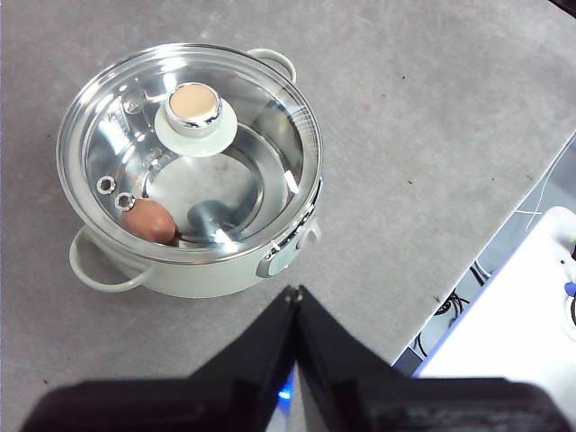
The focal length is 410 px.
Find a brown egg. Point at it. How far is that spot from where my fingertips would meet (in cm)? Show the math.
Where the fingertips would meet: pixel (294, 299), depth: about 13.3 cm
Brown egg: pixel (148, 222), depth: about 39.0 cm
Ahead = object depth - fingertip depth = 39.0 - 13.3 = 25.7 cm
Right of the fingertips: about -13.9 cm
Down from the fingertips: about -2.1 cm
Total distance = sqrt(ahead^2 + right^2 + down^2) = sqrt(25.7^2 + (-13.9)^2 + (-2.1)^2) = 29.3 cm
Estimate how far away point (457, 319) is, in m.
0.498
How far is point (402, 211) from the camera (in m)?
0.539
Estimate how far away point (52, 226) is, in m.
0.471
